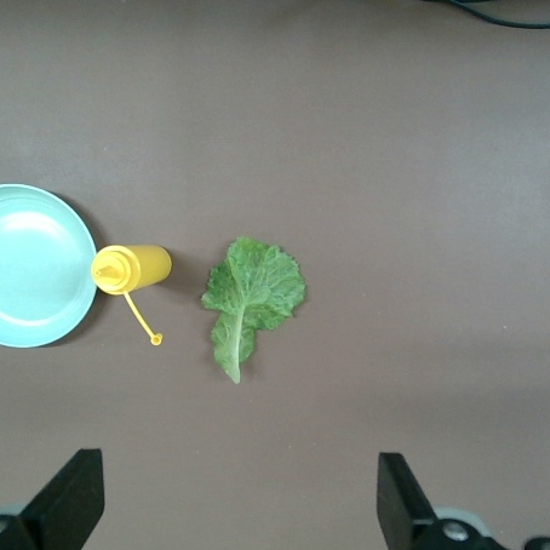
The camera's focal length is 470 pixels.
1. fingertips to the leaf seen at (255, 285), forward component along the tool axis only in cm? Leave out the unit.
41.2
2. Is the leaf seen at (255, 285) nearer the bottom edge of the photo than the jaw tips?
no
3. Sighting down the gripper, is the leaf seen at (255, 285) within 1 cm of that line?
no
